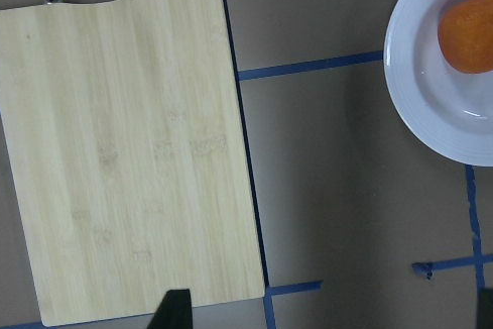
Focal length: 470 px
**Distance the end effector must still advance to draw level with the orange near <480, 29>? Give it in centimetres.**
28.9 cm

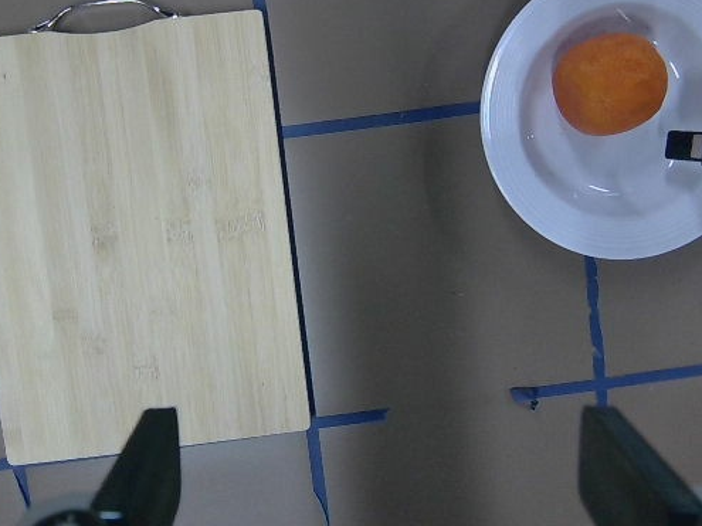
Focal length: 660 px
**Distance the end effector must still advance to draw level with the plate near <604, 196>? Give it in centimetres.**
36.1 cm

